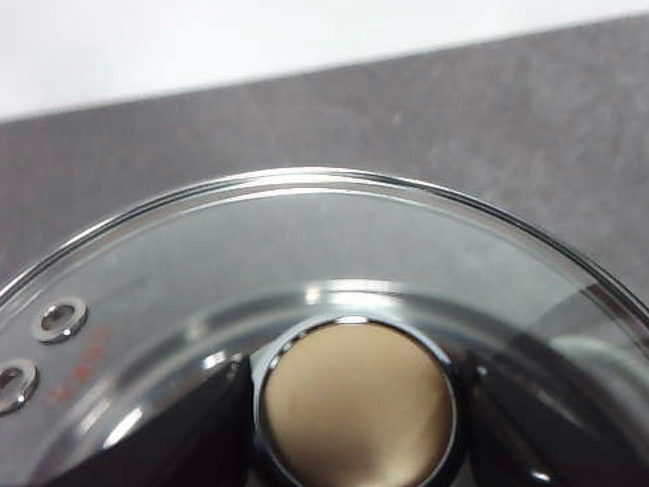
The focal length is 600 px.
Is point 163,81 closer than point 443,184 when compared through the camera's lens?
No

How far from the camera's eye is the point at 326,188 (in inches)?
8.25

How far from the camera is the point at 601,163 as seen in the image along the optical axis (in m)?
0.602

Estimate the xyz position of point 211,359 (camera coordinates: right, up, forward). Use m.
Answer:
(-0.033, -0.034, 0.178)

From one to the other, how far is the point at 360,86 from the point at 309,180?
20.08 inches

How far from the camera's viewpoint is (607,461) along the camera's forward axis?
8.3cm

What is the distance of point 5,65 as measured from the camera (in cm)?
57.9

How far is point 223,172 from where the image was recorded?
0.559 m

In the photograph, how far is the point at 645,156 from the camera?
0.614 m

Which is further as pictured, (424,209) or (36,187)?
(36,187)

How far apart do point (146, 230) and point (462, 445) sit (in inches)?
4.98

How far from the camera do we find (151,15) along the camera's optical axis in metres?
0.606

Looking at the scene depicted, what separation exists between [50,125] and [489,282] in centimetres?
53.7

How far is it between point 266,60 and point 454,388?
0.627 m

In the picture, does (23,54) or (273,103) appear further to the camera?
(273,103)

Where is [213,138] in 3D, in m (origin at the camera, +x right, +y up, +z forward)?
(-0.108, 0.104, 0.601)

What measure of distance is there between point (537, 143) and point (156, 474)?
606 millimetres

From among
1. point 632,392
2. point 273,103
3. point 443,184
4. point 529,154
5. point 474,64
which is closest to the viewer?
point 632,392

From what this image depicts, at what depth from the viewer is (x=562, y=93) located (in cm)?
70.9

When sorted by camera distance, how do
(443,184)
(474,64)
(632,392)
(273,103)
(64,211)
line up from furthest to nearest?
(474,64) > (273,103) > (443,184) > (64,211) > (632,392)

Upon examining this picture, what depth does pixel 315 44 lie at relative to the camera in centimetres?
70.6

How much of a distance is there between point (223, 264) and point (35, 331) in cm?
5.6

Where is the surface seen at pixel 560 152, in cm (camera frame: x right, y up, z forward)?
(24.4, 9.4, 61.3)
